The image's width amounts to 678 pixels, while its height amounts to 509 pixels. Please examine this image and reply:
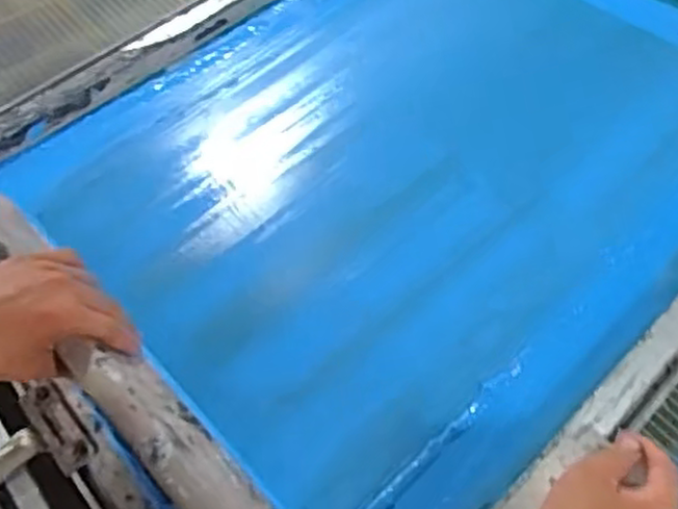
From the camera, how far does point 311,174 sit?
2.547ft

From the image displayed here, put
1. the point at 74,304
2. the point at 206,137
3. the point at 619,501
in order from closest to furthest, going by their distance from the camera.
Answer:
the point at 619,501 < the point at 74,304 < the point at 206,137

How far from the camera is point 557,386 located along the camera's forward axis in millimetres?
613

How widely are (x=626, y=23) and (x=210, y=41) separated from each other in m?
0.508

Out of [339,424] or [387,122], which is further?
[387,122]

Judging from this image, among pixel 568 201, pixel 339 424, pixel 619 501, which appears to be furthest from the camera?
pixel 568 201

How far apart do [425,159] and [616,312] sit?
255mm

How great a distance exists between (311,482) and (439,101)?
430 mm

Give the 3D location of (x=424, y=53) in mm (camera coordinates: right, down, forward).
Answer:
(105, -243, 859)

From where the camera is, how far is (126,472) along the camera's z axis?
59.7cm

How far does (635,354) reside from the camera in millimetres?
598

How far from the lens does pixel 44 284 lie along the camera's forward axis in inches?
21.41

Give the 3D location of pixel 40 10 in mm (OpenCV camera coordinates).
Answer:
(-384, -317, 954)

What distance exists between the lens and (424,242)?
2.380 feet

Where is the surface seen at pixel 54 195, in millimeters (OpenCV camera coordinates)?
(-287, -65, 782)

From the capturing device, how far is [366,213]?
752 mm

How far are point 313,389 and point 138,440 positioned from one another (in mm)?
179

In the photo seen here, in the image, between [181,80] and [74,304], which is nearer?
[74,304]

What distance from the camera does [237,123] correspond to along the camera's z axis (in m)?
0.813

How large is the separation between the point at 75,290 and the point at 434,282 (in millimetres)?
313

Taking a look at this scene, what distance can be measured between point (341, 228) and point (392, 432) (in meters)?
0.213

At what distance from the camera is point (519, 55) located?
85.0 cm

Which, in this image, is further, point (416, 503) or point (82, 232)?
point (82, 232)
